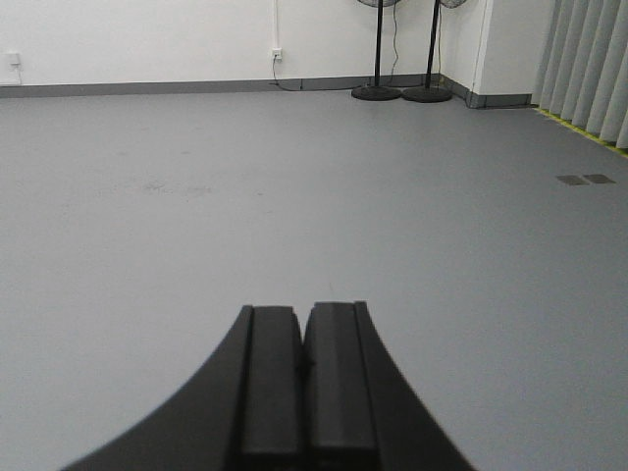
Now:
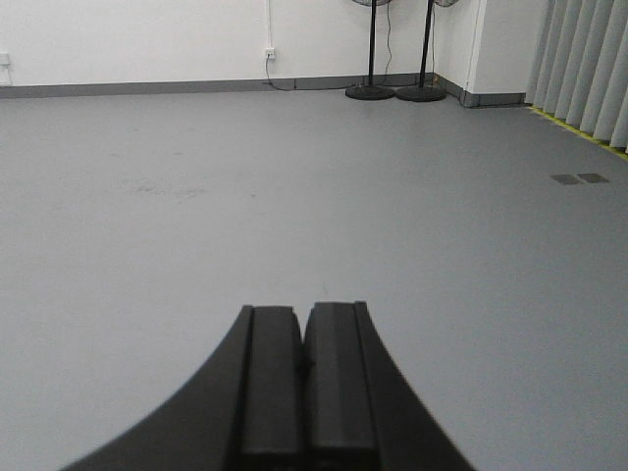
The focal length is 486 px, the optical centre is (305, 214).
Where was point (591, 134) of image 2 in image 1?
[597, 136]
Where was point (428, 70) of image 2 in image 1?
[434, 70]
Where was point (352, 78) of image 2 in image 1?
[359, 78]
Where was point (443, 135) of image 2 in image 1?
[448, 136]
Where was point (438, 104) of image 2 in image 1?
[443, 105]
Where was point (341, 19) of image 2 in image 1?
[348, 19]
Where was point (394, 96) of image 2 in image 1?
[400, 97]
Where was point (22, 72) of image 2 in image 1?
[31, 71]
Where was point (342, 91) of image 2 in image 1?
[349, 92]
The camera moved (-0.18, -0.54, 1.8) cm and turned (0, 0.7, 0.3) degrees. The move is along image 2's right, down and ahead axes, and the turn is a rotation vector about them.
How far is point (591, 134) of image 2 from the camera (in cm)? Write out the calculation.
Same point in image 1: (597, 136)
Lens distortion: small
With the camera's turn undone = (597, 136) rotated by (0, -0.7, -0.3) degrees = (589, 135)
Disparity in x = 589 - 591 = -2 px, too small to triangulate
Depth ≈ 283.6 cm
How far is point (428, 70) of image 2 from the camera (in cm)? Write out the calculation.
Same point in image 1: (434, 70)
Lens distortion: small
With the camera's turn undone = (434, 70) rotated by (0, -0.7, -0.3) degrees = (427, 70)
Disparity in x = 427 - 428 = -1 px, too small to triangulate
Depth ≈ 391.6 cm
